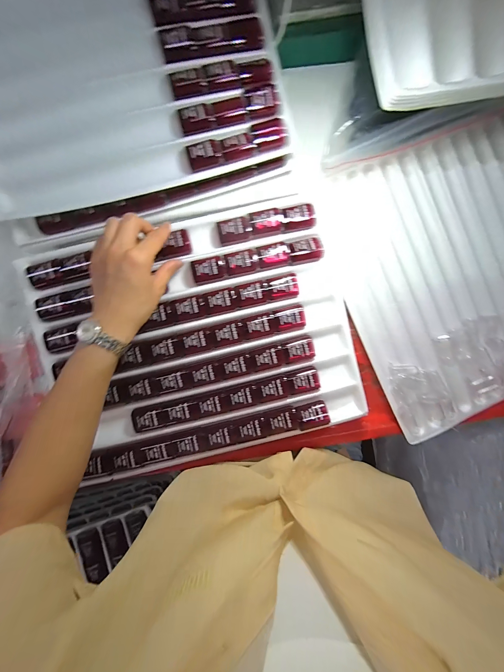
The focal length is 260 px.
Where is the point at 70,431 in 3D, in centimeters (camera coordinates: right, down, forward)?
(-18.3, 9.6, 26.4)

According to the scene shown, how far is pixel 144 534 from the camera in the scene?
10.12 inches

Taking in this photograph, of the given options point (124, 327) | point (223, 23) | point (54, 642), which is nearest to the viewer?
point (54, 642)

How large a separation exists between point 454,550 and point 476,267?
58.5cm

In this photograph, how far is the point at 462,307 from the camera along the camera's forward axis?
0.38 m

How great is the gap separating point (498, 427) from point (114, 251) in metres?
0.76

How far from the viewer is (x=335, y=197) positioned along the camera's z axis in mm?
374

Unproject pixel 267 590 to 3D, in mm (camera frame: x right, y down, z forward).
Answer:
(10, 167, 173)

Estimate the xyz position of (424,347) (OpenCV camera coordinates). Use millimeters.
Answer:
(249, 17, 379)

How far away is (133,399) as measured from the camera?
1.109 feet

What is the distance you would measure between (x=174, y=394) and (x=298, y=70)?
478mm

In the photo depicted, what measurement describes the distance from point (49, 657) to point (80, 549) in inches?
15.67

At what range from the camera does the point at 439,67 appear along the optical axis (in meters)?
0.27

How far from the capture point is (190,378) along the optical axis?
0.33 m

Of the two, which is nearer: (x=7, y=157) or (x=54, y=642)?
(x=54, y=642)

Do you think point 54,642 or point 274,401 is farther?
point 274,401

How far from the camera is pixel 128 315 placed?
275mm

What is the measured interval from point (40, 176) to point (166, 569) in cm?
47.6

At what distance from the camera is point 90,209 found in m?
0.35

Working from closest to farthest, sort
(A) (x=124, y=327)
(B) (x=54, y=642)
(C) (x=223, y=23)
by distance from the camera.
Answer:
(B) (x=54, y=642) < (A) (x=124, y=327) < (C) (x=223, y=23)

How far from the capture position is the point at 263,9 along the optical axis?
33.0cm

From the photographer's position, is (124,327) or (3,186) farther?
(3,186)

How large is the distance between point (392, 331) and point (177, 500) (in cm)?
35.8
